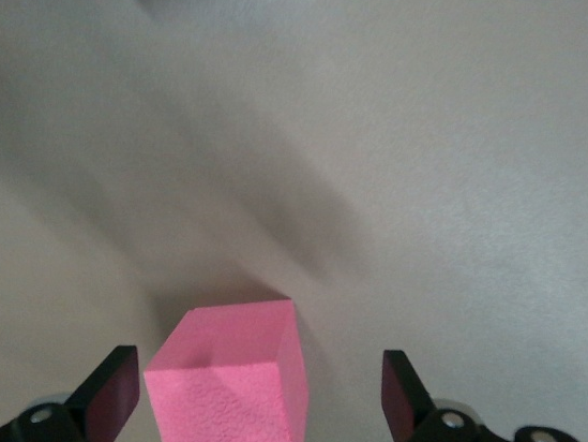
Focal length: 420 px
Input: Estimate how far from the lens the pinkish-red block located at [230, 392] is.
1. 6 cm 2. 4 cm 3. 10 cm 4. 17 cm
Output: 4.
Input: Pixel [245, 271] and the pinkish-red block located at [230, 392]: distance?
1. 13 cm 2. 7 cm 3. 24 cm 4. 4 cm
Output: 2.
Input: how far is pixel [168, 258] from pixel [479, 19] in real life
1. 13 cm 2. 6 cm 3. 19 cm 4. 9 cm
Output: 3.
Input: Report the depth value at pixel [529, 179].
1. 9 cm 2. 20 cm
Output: 2.
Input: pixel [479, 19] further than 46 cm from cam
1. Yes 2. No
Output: 2.
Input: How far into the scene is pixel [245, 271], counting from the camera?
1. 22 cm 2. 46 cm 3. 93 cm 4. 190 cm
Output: 1.
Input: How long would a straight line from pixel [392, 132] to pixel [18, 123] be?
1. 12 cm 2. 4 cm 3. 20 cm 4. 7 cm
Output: 3.
